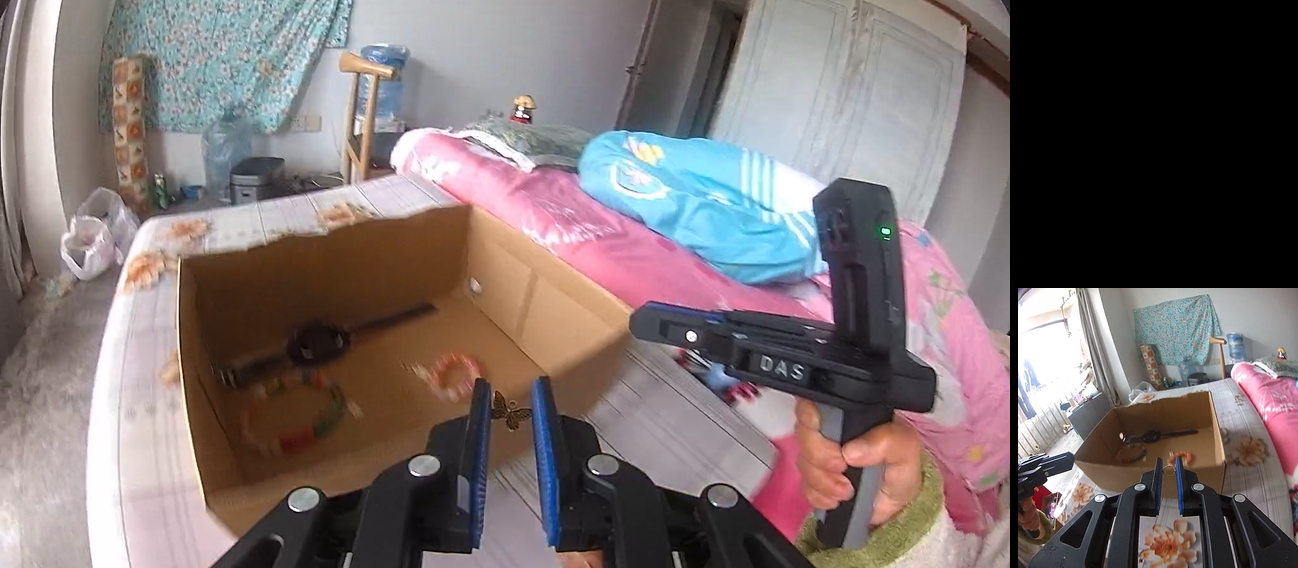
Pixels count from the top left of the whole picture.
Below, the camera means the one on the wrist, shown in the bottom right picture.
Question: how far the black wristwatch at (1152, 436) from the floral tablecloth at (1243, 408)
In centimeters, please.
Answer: It's about 29.9 cm.

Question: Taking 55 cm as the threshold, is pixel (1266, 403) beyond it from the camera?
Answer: No.

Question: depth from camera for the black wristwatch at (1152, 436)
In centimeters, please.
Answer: Around 38.4 cm.

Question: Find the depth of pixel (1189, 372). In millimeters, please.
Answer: Looks like 1774 mm.

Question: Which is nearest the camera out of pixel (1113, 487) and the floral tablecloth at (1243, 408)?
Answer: Pixel (1113, 487) is nearer.

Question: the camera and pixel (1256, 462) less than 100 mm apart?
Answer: No.

